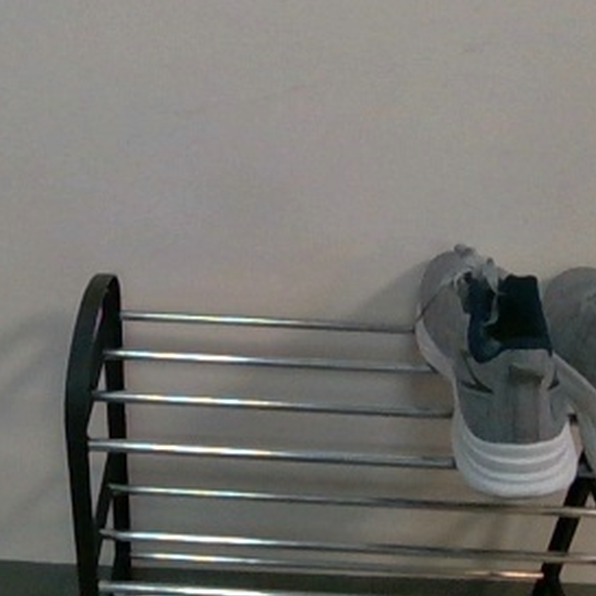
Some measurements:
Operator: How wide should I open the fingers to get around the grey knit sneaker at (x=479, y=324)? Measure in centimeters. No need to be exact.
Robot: 8 centimeters
